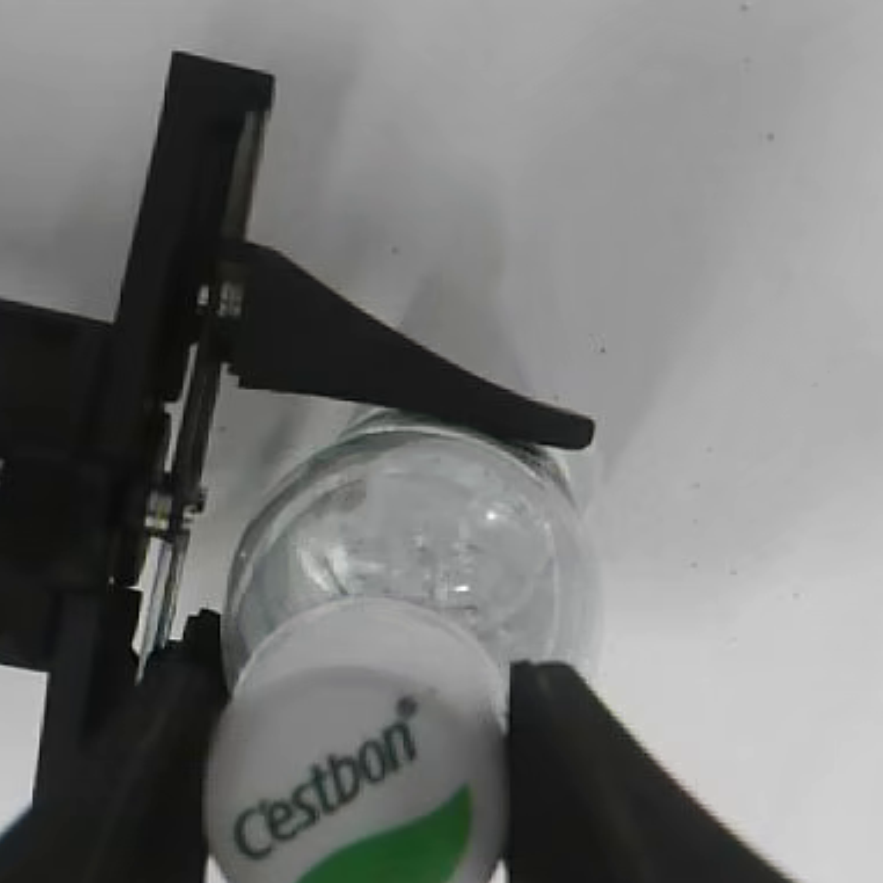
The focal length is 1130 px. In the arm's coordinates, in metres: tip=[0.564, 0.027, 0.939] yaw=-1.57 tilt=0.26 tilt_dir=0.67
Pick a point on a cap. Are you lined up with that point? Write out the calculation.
Cap: at (355, 803)
Going straight down, the gripper lands at: (361, 751)
Gap right in the image ≈ 0.000 m
Gap up in the image ≈ -0.002 m
Image right, in the arm's axes = (cos(yaw), sin(yaw)) = (cos(-1.57), sin(-1.57)) = (0.001, -1.000)
Image up, in the arm's axes = (-sin(yaw), cos(yaw)) = (1.000, 0.001)
Move = gap right × image right + gap up × image up = 0.000 × (0.001, -1.000) + (-0.002) × (1.000, 0.001) = (-0.002, 0.000) m
Target = tip + move = (0.564, 0.027) + (-0.002, 0.000) = (0.562, 0.027) m
Distance to move = √((-0.002)² + 0.000²) = 0.002 m
Lined up (within 0.02 m)? 0.002 < 0.02, so yes
